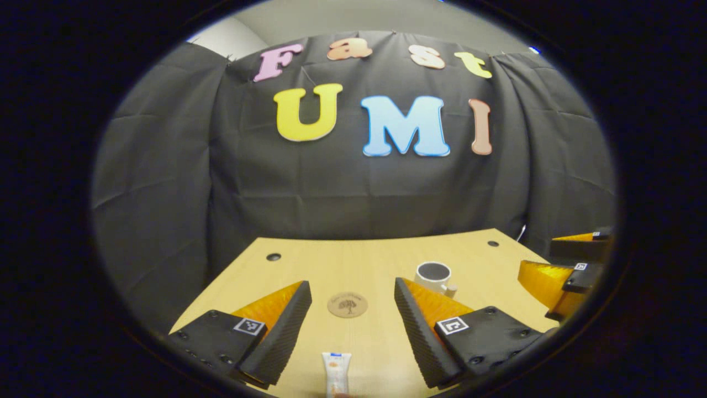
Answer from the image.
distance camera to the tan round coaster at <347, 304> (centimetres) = 37.6
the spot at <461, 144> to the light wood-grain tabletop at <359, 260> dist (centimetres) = 78.9
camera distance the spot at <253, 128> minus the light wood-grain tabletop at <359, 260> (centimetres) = 16.0
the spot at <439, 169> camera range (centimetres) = 78.6
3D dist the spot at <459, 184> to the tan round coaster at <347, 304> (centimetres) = 80.0
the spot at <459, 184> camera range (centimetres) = 79.6
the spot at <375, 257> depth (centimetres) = 61.5
